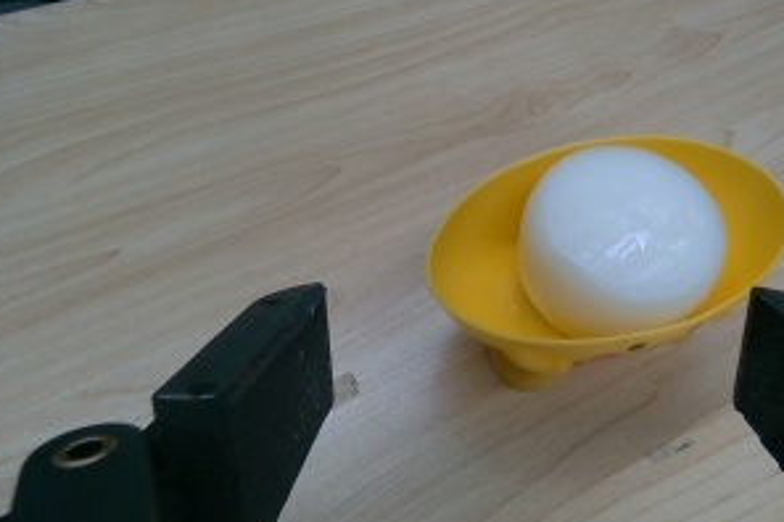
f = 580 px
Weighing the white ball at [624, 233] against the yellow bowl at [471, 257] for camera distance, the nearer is the white ball.
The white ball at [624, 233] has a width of 6 centimeters.
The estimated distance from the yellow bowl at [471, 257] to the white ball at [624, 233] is 5 centimeters.
